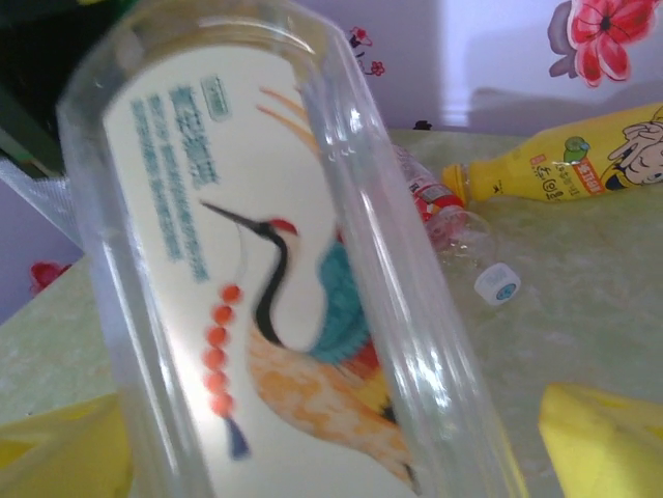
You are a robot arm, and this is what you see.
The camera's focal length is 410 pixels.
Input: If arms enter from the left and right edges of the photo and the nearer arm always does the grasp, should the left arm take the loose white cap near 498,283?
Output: No
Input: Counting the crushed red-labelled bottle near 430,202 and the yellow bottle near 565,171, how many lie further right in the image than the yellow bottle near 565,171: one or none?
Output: None
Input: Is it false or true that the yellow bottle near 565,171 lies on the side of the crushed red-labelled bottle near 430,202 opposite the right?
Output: False
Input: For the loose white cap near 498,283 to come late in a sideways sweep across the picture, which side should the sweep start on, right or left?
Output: Left
